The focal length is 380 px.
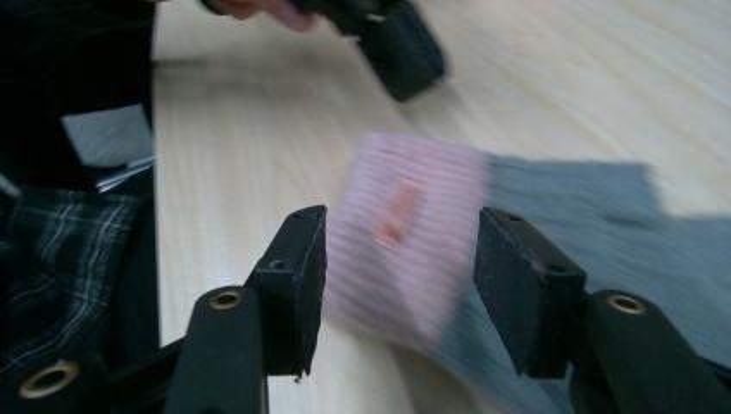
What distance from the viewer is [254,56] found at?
0.925 ft

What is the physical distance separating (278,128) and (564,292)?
19.3cm

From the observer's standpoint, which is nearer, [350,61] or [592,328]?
[592,328]

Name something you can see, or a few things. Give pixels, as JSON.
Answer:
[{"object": "blurred pink cuff", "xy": [388, 259]}]

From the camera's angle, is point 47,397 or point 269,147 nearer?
point 47,397

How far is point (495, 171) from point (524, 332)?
11.8 centimetres

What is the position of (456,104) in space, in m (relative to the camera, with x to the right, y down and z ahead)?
(0.052, -0.059, 0.216)

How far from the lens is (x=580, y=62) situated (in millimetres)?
220

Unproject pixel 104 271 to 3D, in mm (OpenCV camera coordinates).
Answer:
(-157, 39, 224)

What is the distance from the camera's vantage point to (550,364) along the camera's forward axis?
0.07 m

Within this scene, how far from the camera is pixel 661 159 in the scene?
0.17 m

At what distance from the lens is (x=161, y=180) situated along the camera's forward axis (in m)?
0.22

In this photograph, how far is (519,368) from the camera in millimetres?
76

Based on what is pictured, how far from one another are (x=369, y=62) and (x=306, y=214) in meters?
0.12

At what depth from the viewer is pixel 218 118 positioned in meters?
0.24

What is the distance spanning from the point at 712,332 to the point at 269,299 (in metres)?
0.15

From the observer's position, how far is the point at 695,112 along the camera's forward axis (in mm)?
185
